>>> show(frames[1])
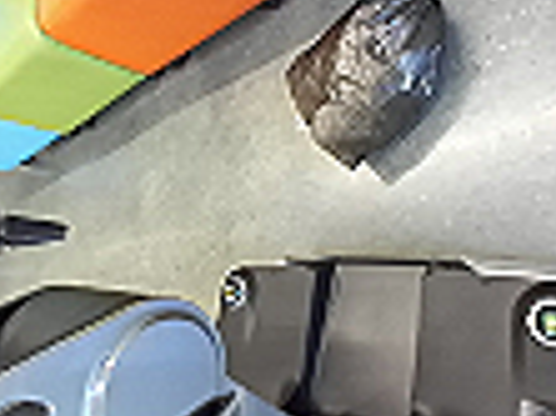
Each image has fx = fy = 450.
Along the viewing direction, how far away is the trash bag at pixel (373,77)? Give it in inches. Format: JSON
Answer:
{"estimate_in": 33.3}
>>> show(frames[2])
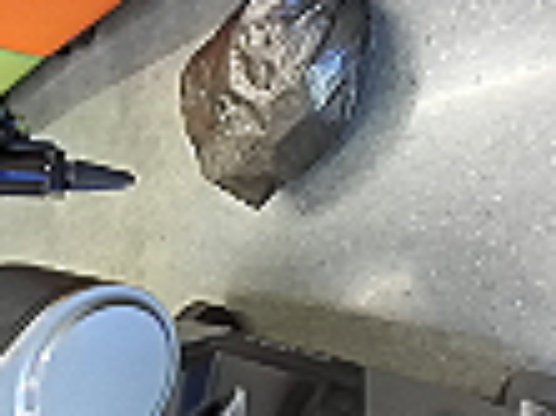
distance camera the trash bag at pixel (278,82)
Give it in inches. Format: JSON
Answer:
{"estimate_in": 24.9}
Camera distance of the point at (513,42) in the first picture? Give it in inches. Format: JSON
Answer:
{"estimate_in": 32.9}
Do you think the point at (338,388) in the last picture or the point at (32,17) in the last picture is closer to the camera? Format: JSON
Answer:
{"estimate": "point at (338,388) in the last picture"}
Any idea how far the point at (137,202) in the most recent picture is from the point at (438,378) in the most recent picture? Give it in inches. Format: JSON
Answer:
{"estimate_in": 32.2}
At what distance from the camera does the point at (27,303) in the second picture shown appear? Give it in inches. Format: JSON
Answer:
{"estimate_in": 12.2}
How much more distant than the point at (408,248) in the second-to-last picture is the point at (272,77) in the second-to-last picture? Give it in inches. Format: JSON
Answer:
{"estimate_in": 13.7}
